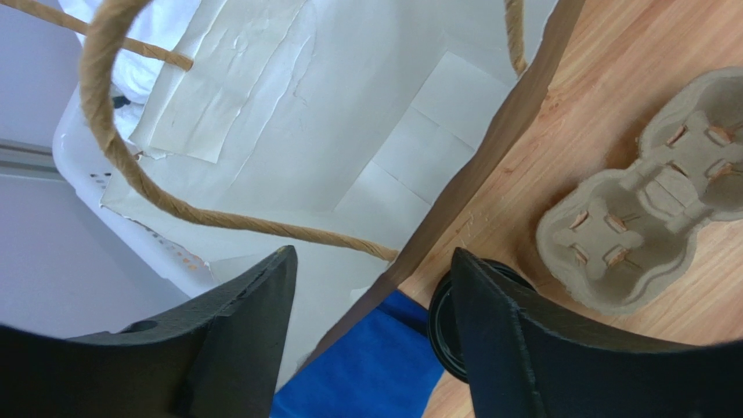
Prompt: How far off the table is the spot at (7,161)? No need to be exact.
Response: approx. 8 cm

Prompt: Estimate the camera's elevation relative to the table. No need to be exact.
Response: approx. 39 cm

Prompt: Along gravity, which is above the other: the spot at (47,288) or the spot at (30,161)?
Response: the spot at (47,288)

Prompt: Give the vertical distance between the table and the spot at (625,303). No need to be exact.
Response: approx. 4 cm

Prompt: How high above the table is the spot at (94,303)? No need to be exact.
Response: approx. 6 cm

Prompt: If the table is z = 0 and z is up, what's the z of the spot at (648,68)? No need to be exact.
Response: approx. 0 cm

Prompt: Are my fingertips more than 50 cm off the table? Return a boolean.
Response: false

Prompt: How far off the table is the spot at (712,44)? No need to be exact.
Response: approx. 0 cm

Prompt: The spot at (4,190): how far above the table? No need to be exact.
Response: approx. 9 cm

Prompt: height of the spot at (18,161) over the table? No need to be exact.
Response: approx. 7 cm

